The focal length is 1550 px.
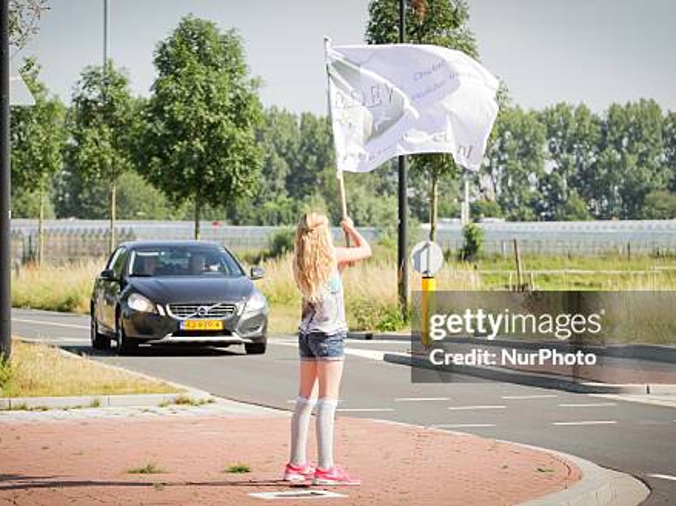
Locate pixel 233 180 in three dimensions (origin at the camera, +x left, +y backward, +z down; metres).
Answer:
(2.81, -41.48, -1.94)

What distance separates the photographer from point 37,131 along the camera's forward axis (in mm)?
50335

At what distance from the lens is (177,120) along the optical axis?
41.5 metres

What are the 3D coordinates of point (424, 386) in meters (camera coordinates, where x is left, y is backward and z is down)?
(-1.07, -19.31, 1.67)

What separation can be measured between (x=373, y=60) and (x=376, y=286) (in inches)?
556

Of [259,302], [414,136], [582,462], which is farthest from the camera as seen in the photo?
[259,302]

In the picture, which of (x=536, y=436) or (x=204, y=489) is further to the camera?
(x=536, y=436)

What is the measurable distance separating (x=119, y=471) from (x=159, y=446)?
60.2 inches

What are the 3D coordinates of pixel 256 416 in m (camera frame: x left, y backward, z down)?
(0.80, -15.13, 1.59)

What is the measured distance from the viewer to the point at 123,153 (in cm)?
4677

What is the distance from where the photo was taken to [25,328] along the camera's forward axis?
30299 mm

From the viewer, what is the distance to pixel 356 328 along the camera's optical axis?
3013 cm

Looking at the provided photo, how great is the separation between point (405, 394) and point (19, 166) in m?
34.1

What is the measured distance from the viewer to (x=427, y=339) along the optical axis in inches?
972

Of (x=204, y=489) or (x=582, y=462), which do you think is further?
(x=582, y=462)

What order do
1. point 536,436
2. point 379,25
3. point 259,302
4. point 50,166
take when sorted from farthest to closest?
point 50,166 → point 379,25 → point 259,302 → point 536,436

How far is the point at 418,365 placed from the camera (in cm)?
2229

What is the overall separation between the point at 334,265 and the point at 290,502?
156cm

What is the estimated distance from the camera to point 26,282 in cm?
4403

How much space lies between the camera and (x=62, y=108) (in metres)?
52.0

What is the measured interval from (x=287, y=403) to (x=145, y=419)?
8.43 ft

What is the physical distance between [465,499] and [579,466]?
2.13m

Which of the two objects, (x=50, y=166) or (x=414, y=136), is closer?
(x=414, y=136)
